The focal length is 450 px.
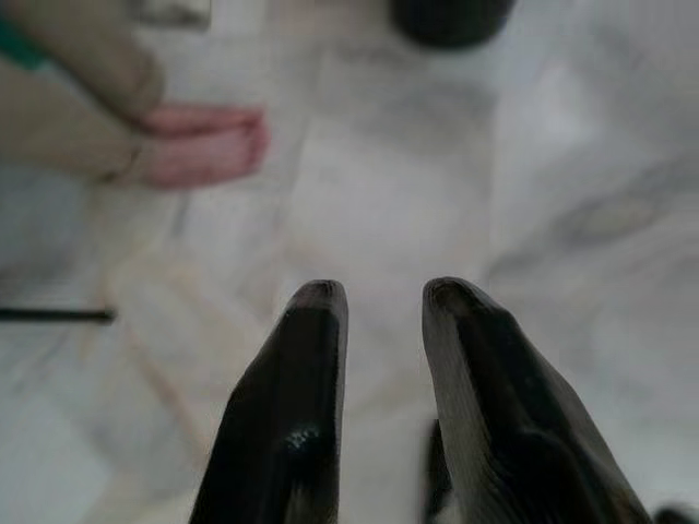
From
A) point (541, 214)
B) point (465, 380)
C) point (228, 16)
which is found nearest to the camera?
point (465, 380)

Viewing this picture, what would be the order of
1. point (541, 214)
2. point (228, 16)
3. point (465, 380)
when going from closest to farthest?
point (465, 380), point (541, 214), point (228, 16)

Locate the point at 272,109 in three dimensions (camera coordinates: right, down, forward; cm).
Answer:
(-15.0, -28.1, 83.2)

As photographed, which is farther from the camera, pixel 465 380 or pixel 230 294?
pixel 230 294

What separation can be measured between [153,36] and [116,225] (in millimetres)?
396

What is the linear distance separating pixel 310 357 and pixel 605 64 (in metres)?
0.955

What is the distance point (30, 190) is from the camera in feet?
2.832

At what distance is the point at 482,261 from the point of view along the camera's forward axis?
0.722 meters

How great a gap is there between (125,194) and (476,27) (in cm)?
70.8

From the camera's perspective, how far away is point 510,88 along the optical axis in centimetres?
81.1

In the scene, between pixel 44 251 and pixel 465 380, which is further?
pixel 44 251

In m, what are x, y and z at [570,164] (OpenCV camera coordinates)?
(0.382, -0.167, 0.775)

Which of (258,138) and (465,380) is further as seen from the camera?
(258,138)

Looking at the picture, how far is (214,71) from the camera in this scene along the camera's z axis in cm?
86.3

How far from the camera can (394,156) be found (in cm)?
79.3

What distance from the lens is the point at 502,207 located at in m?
0.754

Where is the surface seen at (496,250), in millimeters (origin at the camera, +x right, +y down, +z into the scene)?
(236, -15, 728)

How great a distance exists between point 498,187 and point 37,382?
0.876 metres

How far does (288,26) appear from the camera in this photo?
87.3cm

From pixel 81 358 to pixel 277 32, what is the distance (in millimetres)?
711

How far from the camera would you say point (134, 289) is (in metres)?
0.790

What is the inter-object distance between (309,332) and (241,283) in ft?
2.313

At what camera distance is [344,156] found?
79.8cm
